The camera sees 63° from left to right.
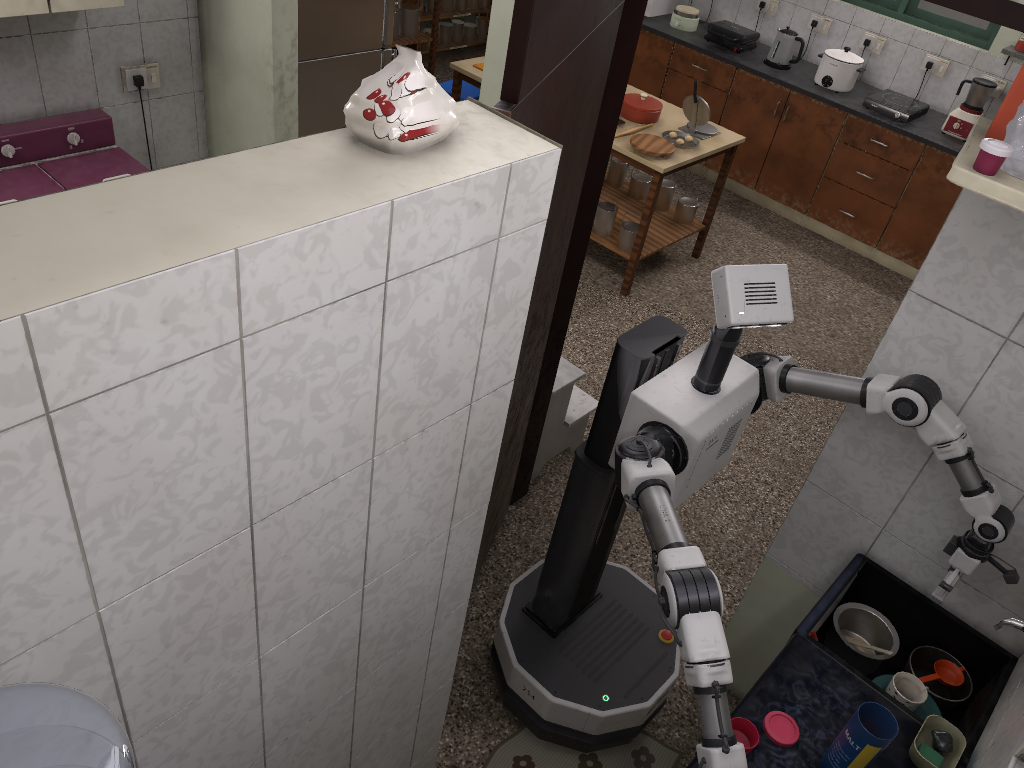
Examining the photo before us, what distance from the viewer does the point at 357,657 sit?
1.51 metres

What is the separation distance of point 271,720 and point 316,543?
39.9cm

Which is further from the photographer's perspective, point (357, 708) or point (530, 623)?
point (530, 623)

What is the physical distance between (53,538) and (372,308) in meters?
0.42

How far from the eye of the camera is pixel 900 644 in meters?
2.18

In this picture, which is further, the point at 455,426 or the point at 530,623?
the point at 530,623

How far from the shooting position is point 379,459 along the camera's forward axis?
1213 mm

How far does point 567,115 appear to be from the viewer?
179.3 cm

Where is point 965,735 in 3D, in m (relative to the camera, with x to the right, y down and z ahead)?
(1.013, 0.785, 1.866)

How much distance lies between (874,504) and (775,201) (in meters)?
3.94

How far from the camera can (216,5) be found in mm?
3230

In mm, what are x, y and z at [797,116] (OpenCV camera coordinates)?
(1809, -1695, 5290)

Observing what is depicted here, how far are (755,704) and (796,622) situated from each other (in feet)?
2.36

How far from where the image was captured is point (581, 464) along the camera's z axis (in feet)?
6.89

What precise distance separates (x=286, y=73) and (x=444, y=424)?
2.39m

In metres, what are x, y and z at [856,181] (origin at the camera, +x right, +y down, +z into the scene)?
(2.143, -1.260, 5.194)

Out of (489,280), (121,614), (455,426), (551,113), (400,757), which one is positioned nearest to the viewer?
(121,614)

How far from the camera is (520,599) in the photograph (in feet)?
8.39

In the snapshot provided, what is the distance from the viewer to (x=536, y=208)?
1169 millimetres

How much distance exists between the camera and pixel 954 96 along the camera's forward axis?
5.16 metres

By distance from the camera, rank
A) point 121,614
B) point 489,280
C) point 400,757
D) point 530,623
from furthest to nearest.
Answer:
point 530,623
point 400,757
point 489,280
point 121,614

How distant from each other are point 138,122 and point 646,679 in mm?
2875

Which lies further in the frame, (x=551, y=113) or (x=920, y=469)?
(x=920, y=469)
